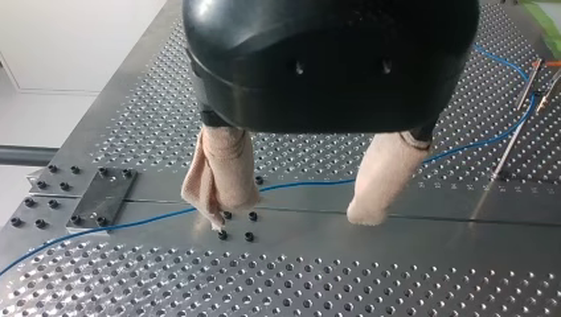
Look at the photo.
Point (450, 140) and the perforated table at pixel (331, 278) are 290 millimeters apart.
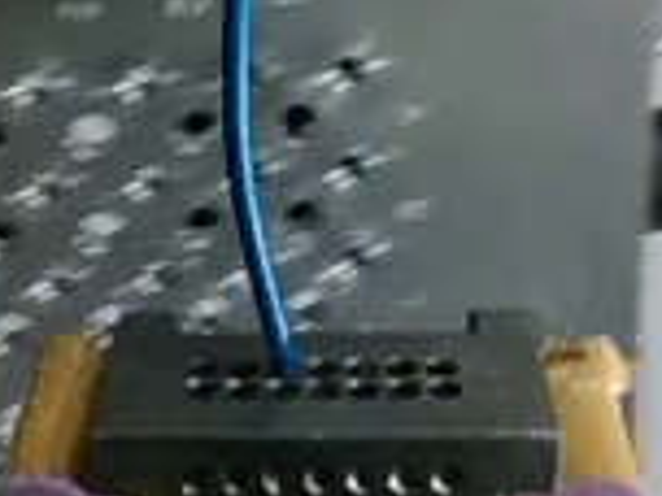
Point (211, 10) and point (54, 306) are 66 millimeters apart.
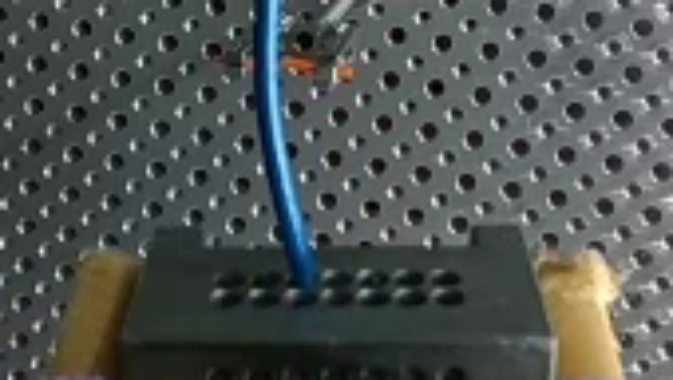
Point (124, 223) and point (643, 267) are 235 millimeters apart.
